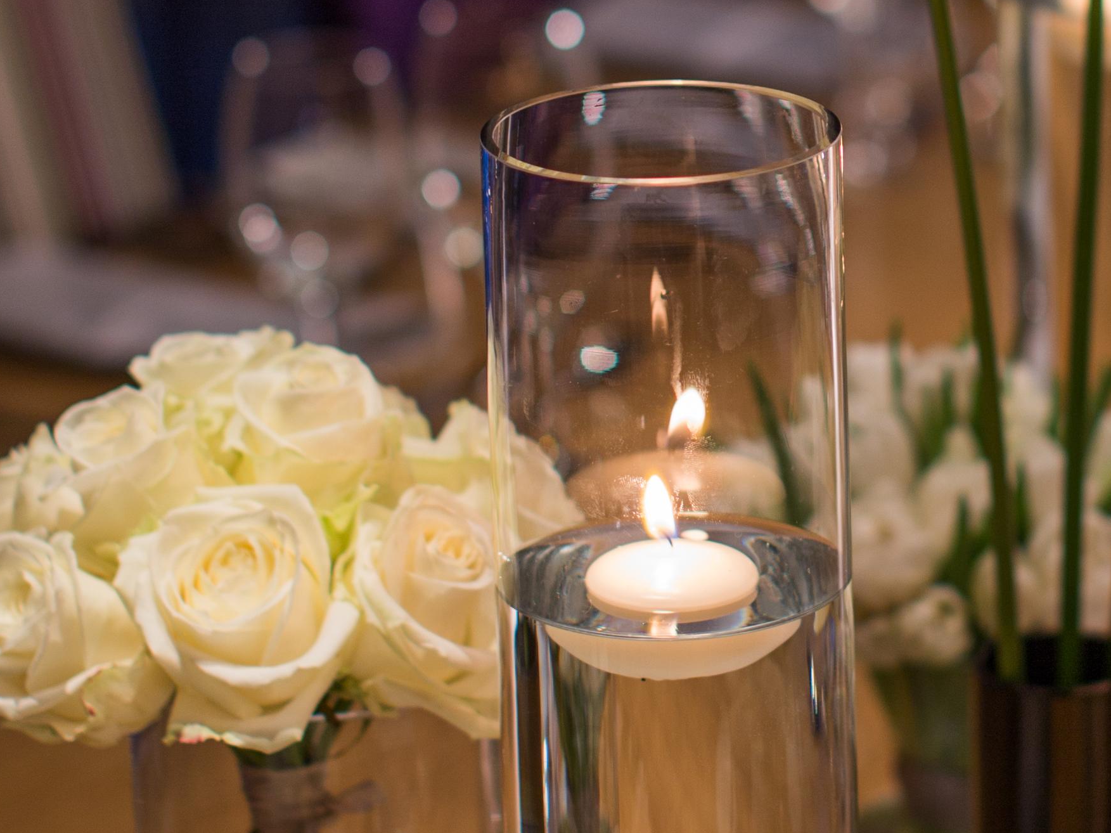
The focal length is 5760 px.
Measured point to point, the spot at pixel (331,497) and the wine glass at (314,167) are 0.74 m apart.
Depth-wise, the wine glass at (314,167) exceeds the spot at pixel (331,497) by 0.73 m.
From where the picture was taken, the spot at pixel (73,792) is about 1.93 m away.
